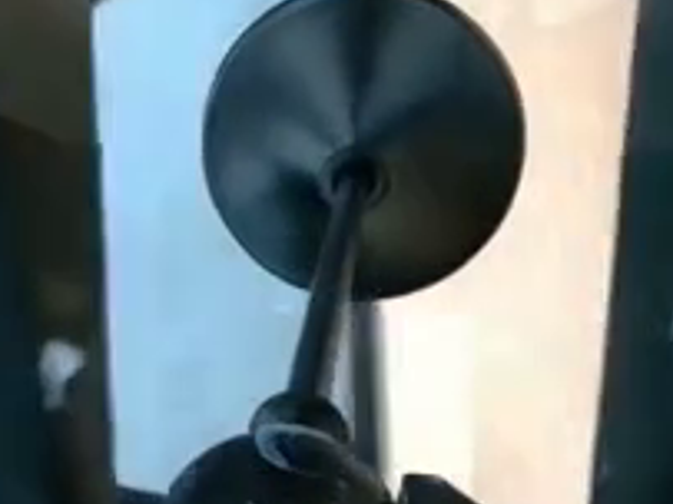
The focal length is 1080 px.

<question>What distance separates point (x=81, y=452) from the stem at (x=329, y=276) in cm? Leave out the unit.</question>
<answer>5</answer>
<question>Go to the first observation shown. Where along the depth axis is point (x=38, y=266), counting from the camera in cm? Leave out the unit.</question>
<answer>8</answer>
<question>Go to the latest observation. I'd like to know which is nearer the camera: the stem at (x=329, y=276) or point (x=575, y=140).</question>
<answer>stem at (x=329, y=276)</answer>
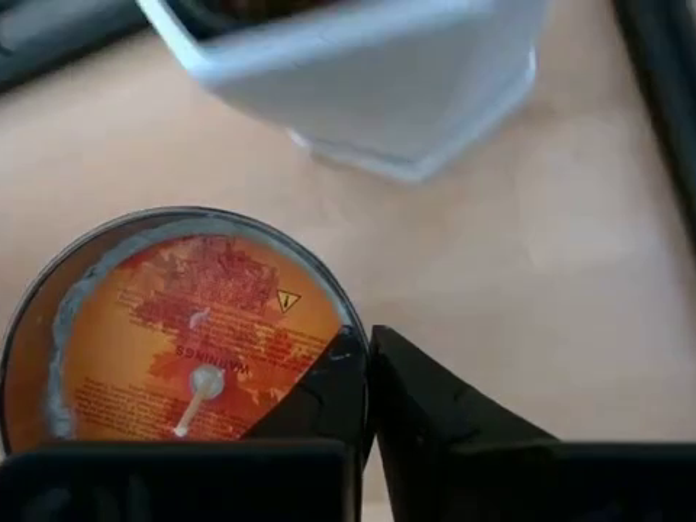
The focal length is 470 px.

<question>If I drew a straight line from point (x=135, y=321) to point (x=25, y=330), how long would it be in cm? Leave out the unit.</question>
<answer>3</answer>
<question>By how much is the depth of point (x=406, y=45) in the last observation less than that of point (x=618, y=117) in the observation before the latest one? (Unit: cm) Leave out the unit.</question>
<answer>32</answer>
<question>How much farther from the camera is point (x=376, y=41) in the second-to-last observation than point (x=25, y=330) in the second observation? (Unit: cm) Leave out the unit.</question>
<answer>5</answer>
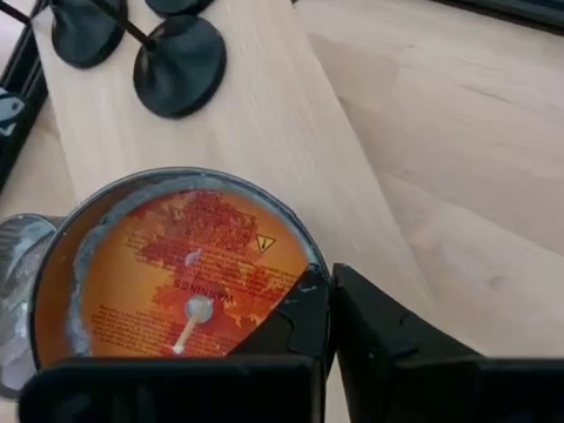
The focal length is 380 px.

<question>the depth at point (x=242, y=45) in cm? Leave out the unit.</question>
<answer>25</answer>
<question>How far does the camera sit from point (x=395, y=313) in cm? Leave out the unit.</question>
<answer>7</answer>
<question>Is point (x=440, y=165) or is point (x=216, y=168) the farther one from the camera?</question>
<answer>point (x=440, y=165)</answer>
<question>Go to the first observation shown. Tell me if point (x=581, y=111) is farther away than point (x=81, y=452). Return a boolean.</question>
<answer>True</answer>
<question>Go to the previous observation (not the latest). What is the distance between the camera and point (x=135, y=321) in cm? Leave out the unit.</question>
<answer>12</answer>
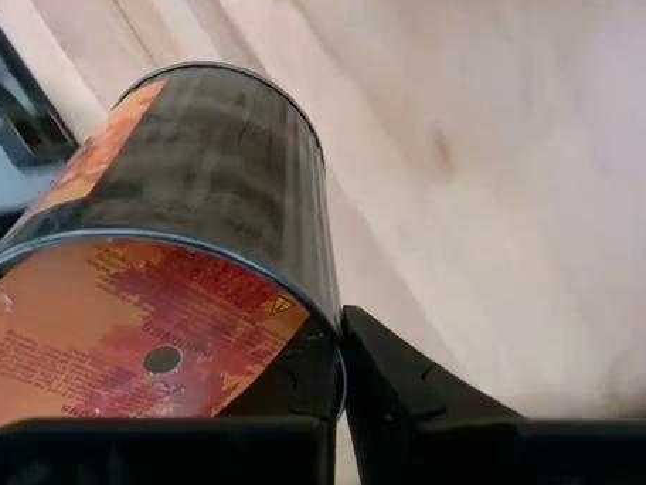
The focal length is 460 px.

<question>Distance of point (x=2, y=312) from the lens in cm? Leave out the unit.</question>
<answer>10</answer>
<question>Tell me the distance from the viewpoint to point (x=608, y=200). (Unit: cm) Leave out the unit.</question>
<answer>30</answer>
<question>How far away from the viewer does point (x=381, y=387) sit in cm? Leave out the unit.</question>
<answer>7</answer>
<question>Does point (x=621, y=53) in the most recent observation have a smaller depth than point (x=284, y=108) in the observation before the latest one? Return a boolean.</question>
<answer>False</answer>
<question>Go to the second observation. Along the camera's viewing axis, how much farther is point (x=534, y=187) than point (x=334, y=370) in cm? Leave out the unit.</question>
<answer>15</answer>
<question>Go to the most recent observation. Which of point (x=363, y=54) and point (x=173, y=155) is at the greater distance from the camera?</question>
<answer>point (x=363, y=54)</answer>
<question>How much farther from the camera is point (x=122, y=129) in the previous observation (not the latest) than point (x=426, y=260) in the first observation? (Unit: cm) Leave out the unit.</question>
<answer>12</answer>
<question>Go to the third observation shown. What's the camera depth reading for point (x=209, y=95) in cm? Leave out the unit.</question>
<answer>25</answer>
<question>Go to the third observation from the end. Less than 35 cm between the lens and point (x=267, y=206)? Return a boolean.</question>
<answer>True</answer>
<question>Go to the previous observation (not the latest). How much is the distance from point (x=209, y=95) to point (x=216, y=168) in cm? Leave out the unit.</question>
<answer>5</answer>
